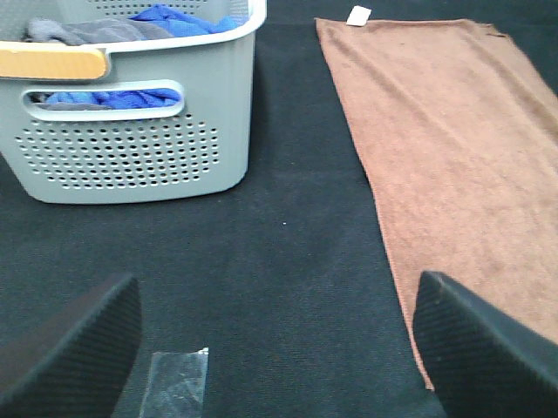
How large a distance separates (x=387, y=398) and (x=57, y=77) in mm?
344

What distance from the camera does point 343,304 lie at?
15.20 inches

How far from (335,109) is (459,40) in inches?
11.16

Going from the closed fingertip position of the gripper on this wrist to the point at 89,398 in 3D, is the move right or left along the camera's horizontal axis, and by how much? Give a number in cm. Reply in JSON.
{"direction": "left", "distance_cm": 3.9}

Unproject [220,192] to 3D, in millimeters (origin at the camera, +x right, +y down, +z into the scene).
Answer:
(-62, 3, 466)

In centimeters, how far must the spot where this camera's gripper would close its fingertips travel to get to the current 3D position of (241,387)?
24.9

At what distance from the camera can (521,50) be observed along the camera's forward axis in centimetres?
68.7

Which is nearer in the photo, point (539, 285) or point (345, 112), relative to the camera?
point (539, 285)

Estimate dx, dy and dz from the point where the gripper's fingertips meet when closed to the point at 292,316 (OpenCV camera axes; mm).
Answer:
(13, 79, 256)

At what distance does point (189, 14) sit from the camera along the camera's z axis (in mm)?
630

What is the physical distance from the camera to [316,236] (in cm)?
43.3

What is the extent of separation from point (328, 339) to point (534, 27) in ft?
2.220

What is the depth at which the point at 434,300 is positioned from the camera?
0.356 feet

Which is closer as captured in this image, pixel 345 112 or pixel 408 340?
pixel 408 340

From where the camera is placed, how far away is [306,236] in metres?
0.433

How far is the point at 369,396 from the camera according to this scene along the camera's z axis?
1.103 feet

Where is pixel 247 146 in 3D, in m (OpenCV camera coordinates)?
(-0.031, -0.044, 0.439)

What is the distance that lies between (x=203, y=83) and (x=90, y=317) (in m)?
0.281

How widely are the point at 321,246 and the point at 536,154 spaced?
0.305m

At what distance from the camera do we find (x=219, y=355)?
0.351m

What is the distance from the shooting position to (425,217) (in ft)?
1.493

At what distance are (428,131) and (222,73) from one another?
311 mm

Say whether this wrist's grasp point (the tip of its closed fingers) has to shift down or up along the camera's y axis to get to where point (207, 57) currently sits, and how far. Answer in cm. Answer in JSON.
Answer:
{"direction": "up", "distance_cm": 13.3}

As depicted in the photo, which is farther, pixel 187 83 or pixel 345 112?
pixel 345 112

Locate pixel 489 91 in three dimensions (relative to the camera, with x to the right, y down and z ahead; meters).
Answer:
(0.298, -0.139, 0.611)
